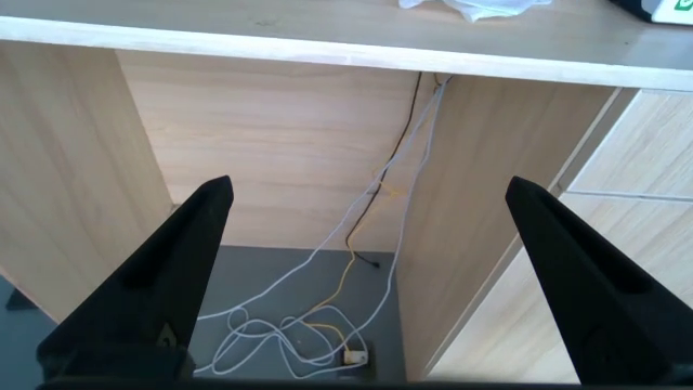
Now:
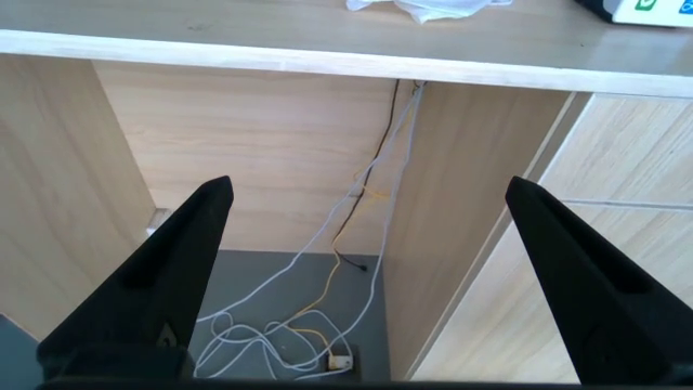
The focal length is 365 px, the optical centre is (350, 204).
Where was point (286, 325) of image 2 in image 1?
[301, 320]
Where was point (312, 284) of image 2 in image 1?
[326, 280]
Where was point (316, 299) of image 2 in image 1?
[331, 295]
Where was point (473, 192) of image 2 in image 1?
[502, 187]
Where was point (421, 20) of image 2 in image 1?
[473, 18]
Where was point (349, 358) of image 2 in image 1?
[364, 353]
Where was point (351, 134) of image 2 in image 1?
[370, 132]
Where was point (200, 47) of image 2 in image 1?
[270, 41]
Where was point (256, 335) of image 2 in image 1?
[272, 330]
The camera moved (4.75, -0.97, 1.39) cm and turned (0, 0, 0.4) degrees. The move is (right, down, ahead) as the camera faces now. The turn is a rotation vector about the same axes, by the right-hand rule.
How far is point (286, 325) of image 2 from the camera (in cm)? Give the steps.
Same point in image 1: (301, 320)
Lens distortion: small
Corrected for the turn = (301, 320) rotated by (0, 0, -0.4) degrees = (302, 320)
Parallax in x = 302 - 286 = 16 px
Pixels from centre = 302 - 350 = -48 px
Depth = (focal length · move right - pixels from centre · move ahead) / parallax = (365 · 4.75 - (-48) · 1.39) / 16 = (1733.75 - (-66.72)) / 16 = 1800.47 / 16 = 112.5 cm
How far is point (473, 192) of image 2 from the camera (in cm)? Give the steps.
Same point in image 1: (502, 187)
Lens distortion: small
Corrected for the turn = (502, 187) rotated by (0, 0, -0.4) degrees = (502, 186)
Parallax in x = 502 - 473 = 29 px
Pixels from centre = 502 - 350 = 152 px
Depth = (focal length · move right - pixels from centre · move ahead) / parallax = (365 · 4.75 - 152 · 1.39) / 29 = (1733.75 - 211.28) / 29 = 1522.47 / 29 = 52.5 cm
